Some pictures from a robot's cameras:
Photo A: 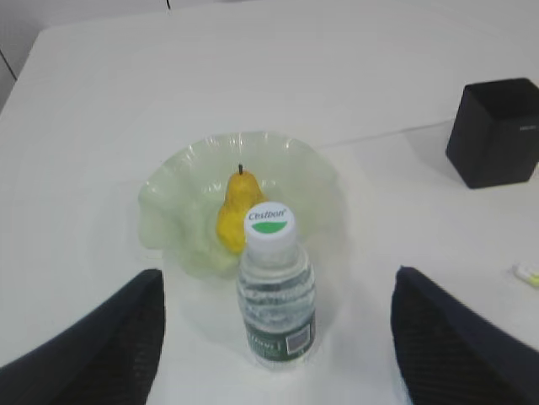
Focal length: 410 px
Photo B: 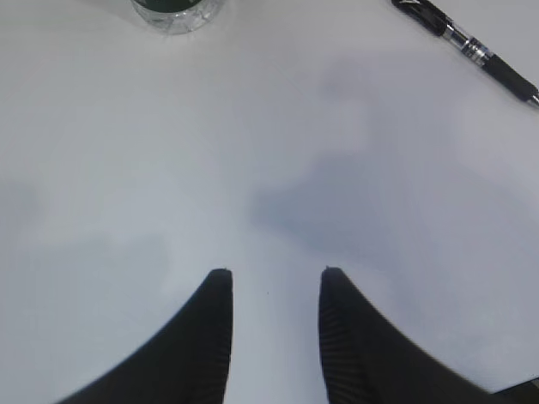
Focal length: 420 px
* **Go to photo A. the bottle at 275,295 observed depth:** 11.0 in
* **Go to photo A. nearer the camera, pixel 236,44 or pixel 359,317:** pixel 359,317
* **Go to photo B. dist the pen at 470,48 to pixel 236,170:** 7.2 in
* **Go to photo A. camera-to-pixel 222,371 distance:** 14.5 in
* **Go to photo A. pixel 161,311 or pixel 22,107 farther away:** pixel 22,107
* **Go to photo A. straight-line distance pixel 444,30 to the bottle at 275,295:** 27.9 in
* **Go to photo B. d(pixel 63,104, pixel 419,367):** 11.1 in
